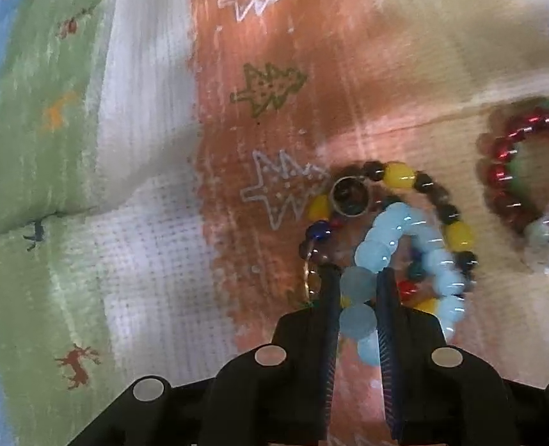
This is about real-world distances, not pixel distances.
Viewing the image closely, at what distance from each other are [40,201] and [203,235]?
117 millimetres

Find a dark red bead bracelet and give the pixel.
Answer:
(503, 180)

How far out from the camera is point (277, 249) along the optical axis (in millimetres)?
180

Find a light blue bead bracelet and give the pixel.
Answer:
(414, 247)

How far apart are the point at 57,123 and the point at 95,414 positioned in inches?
6.85

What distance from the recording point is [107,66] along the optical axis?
22.6cm

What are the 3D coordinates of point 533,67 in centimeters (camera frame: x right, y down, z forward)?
(13.3, -8.1, 16.1)

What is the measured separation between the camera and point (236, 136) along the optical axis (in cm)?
19.1

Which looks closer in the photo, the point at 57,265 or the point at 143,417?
the point at 143,417

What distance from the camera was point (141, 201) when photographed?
188 millimetres

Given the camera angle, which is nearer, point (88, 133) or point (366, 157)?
point (366, 157)

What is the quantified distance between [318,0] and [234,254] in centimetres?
15.2

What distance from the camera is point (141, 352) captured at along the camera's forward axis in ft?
0.592

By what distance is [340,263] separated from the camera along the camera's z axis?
0.175 meters

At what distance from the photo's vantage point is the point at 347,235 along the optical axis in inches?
6.93

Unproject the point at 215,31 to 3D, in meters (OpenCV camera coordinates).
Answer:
(-0.040, -0.112, 0.214)

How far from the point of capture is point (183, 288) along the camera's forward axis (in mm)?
183

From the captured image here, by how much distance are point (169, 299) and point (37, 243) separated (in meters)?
0.089
